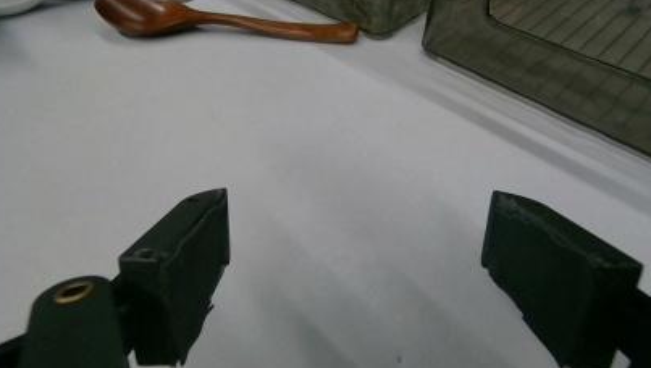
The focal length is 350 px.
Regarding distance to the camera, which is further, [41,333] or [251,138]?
[251,138]

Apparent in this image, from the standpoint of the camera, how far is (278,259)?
0.132 m

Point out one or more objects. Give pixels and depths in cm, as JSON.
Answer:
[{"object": "wooden spoon", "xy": [222, 20], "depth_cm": 23.0}]

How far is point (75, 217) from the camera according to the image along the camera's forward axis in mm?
149

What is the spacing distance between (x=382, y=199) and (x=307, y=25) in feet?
0.451

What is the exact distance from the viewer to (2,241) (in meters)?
0.144

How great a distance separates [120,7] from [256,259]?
0.211 metres

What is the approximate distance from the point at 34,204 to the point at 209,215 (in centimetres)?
13.0

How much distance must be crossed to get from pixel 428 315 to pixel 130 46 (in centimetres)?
24.6

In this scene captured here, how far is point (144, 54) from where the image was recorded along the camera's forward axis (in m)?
0.228

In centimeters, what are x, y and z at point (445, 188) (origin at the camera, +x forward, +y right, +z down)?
(14.9, 5.0, 0.2)

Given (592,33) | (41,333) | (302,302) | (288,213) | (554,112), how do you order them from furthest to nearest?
(592,33), (554,112), (288,213), (302,302), (41,333)

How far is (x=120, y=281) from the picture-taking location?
0.202 ft

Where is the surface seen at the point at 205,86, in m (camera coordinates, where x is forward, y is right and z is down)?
(0.201, -0.069, -0.057)

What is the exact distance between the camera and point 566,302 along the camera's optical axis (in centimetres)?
6.9

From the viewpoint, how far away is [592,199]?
0.141 m

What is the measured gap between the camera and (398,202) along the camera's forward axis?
14.5 centimetres

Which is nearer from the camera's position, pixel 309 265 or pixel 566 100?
pixel 309 265
